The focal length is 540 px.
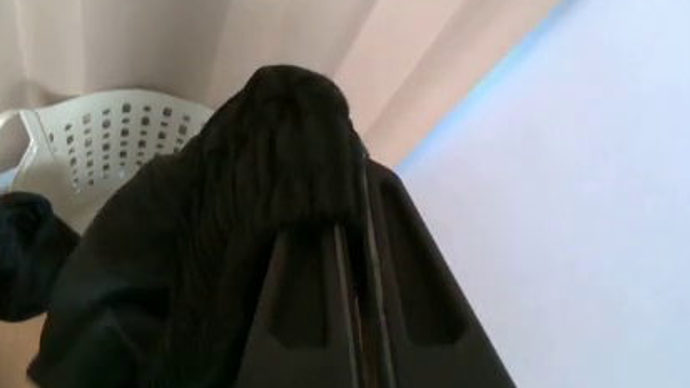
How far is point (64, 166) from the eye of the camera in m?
0.918

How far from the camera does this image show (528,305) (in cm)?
75.3

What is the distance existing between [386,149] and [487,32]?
12.80 inches

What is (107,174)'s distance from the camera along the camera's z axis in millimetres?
1040

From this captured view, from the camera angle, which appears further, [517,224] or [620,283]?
[517,224]

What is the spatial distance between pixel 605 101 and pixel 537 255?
21.5cm

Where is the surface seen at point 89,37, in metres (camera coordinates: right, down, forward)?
(-0.357, -0.219, 0.735)

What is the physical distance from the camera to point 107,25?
0.732 m

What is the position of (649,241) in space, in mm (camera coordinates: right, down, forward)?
(324, 51, 601)

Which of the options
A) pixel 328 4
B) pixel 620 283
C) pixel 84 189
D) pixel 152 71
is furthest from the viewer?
pixel 84 189

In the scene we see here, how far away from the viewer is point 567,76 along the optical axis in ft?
2.411

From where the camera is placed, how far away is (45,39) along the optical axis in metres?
0.752

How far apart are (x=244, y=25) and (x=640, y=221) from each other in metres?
0.558

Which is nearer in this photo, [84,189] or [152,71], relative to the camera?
[152,71]

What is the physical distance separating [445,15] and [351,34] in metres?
0.132

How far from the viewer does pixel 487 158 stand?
87.2 cm

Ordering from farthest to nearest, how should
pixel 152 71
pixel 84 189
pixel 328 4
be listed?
pixel 84 189 > pixel 152 71 > pixel 328 4

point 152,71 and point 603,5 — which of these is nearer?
point 603,5

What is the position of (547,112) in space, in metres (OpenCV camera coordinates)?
(0.275, -0.110, 0.763)

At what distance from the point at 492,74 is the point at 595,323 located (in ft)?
1.323

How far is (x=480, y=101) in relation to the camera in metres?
0.898

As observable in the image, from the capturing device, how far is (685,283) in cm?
56.0

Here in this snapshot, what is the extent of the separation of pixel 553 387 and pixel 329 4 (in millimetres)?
574
